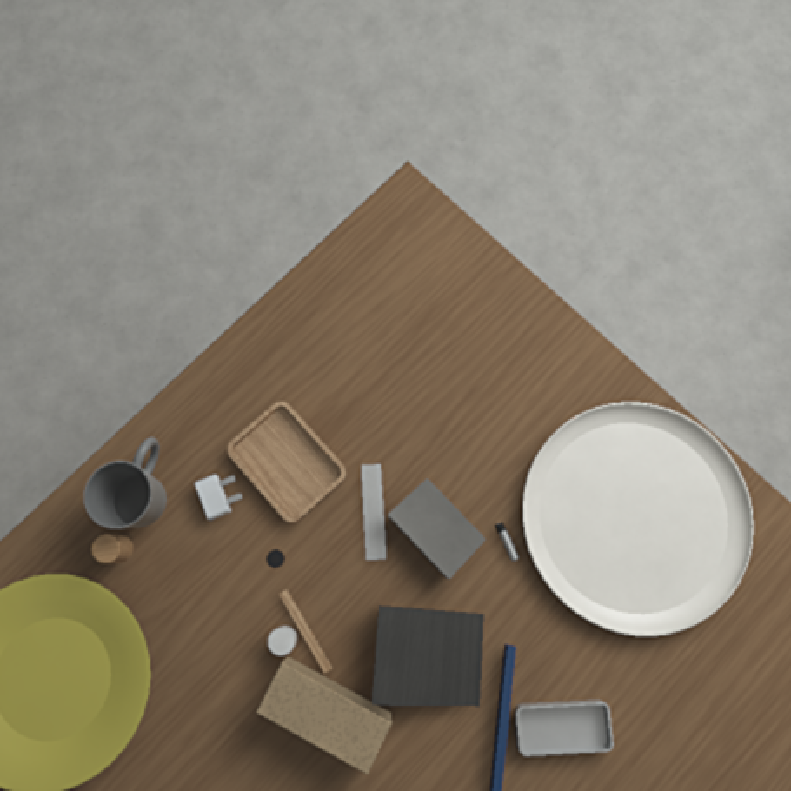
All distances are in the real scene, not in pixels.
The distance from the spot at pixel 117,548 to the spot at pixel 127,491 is 8.0 cm.
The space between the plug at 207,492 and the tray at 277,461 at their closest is 1.1 cm.
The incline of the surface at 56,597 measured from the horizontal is 21°.
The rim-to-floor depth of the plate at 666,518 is 1.7 cm.
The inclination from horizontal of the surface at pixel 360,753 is 0°.
